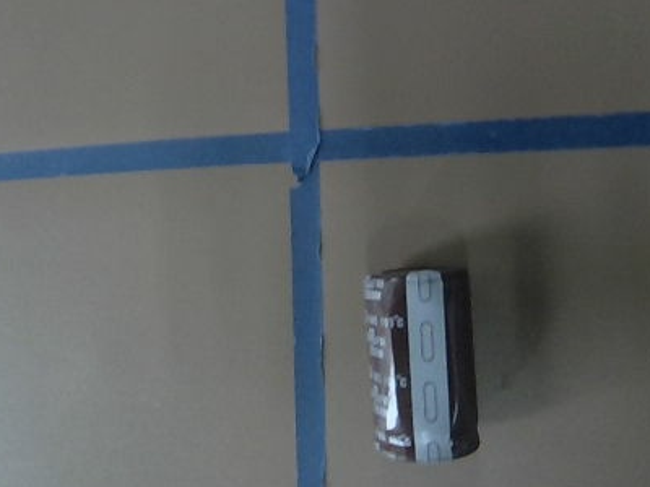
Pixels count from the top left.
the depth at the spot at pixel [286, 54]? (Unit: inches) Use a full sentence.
Along the camera's viewing axis, the spot at pixel [286, 54] is 9.5 in out.
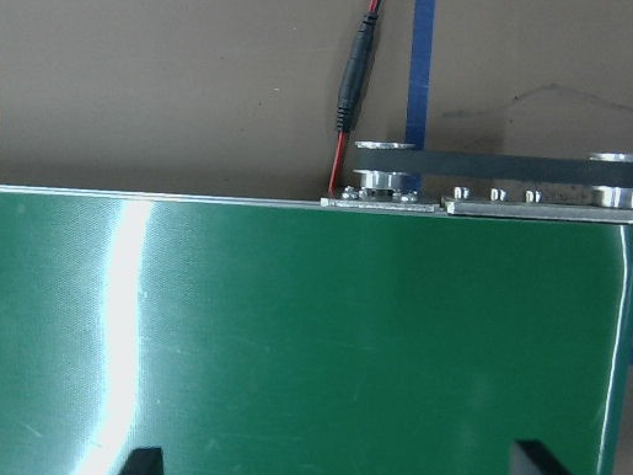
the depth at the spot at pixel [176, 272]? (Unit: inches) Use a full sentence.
Along the camera's viewing axis, the spot at pixel [176, 272] is 10.1 in out.
